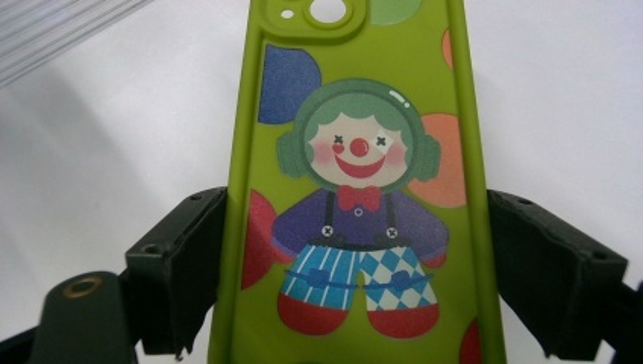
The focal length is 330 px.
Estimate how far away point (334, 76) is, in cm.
9.5
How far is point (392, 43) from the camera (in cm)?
9.7
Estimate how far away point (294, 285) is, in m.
0.079
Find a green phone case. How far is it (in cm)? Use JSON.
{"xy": [358, 281], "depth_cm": 7.8}
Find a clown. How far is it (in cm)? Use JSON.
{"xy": [358, 229], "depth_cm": 8.2}
